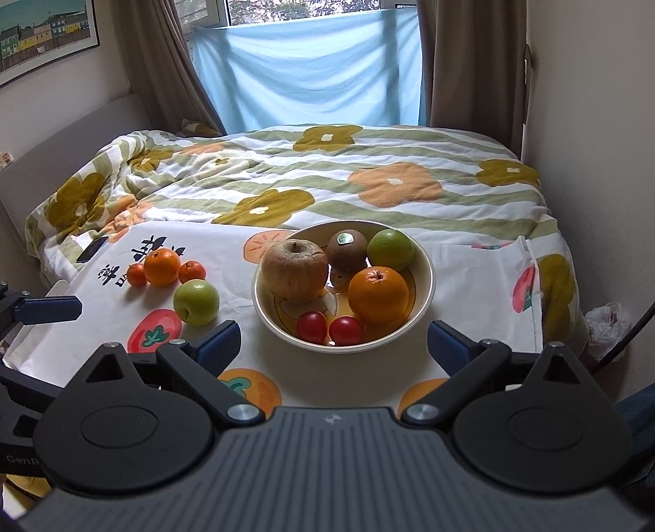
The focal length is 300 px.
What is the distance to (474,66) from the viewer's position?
3.583ft

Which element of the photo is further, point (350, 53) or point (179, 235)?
point (350, 53)

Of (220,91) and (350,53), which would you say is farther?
(220,91)

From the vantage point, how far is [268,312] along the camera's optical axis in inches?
12.43

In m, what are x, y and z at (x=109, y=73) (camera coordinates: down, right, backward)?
(-1.066, -1.321, -1.221)

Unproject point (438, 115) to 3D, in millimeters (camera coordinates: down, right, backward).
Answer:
(-665, 522, -1317)

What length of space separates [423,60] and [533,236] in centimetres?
105.8

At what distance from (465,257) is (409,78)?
4.496 feet

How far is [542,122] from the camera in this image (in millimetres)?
958

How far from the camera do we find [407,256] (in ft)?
1.097

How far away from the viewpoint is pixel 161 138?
142.2 centimetres

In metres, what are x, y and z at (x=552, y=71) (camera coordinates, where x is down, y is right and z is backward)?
(-0.693, 0.848, -0.779)

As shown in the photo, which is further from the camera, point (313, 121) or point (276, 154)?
point (313, 121)

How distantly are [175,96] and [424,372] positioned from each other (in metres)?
2.001

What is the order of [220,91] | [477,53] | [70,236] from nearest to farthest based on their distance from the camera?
1. [70,236]
2. [477,53]
3. [220,91]

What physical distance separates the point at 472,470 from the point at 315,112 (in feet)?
5.732

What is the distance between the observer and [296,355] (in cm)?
29.6

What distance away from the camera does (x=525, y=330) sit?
0.246 meters

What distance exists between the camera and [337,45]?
4.348 ft

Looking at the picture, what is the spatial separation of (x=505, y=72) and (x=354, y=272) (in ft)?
4.392

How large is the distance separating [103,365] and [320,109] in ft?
5.599

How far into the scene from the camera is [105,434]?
0.039 metres

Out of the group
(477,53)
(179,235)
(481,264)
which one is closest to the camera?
(481,264)
